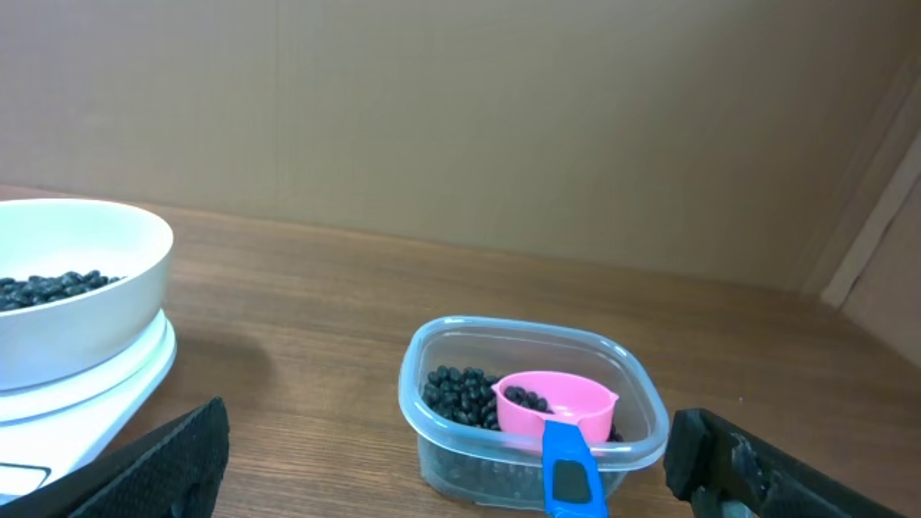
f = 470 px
Can you tell me the distance from the gripper's fingers to the pink scoop at (580, 397)? Answer in a sentence. -> That's about 24cm.
In this image, is the scale at (65, 415) less than 20cm from the tips of the fingers? -> no
How far off is the bowl at (65, 236) from the hand's fingertips? Tell me briefly. -> Around 40cm, I'd say.
